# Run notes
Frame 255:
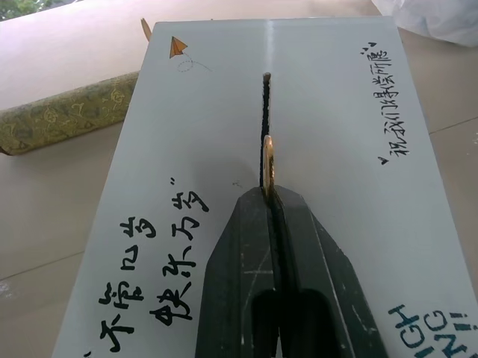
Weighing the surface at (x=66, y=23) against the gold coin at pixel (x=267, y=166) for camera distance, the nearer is the gold coin at pixel (x=267, y=166).
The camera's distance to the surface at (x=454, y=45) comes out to 33.1 cm.
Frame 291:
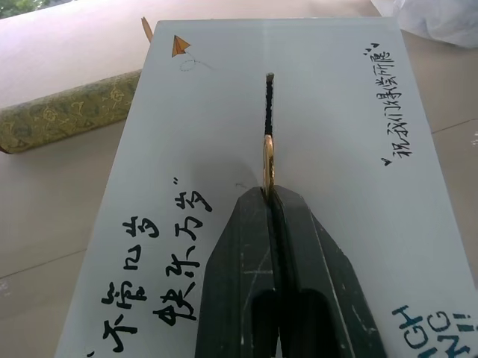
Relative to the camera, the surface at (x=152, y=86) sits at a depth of 13.9 cm.
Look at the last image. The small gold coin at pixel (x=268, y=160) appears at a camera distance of 10.4 cm.
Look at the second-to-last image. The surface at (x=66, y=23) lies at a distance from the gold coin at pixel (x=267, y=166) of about 41.9 cm.
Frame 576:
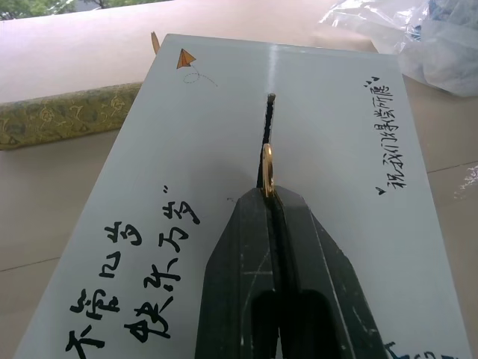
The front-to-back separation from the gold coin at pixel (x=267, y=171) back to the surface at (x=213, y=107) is 3.4 cm.
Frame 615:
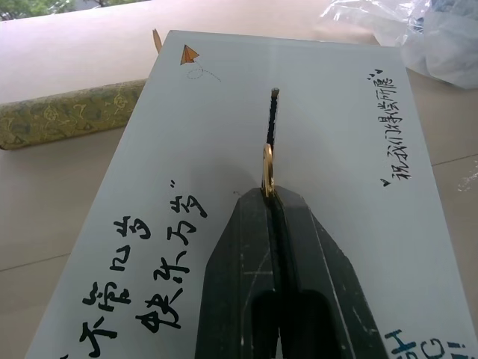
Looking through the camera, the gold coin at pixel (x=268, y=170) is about 9.9 cm away.
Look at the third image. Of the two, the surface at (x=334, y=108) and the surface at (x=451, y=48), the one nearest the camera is the surface at (x=334, y=108).
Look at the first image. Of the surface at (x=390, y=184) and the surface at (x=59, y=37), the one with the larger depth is the surface at (x=59, y=37).
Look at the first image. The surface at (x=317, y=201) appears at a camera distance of 10.7 cm.
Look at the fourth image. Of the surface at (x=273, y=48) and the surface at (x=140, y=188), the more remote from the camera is the surface at (x=273, y=48).
